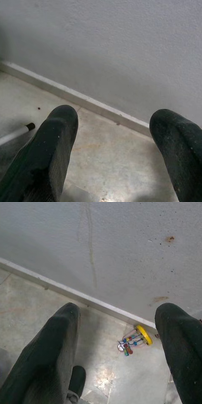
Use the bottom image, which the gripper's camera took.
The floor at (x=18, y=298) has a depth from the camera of 74 centimetres.
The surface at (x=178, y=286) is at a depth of 35 centimetres.
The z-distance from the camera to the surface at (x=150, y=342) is 64 centimetres.
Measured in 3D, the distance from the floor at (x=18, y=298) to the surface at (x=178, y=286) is 64 centimetres.
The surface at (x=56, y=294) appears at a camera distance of 74 centimetres.
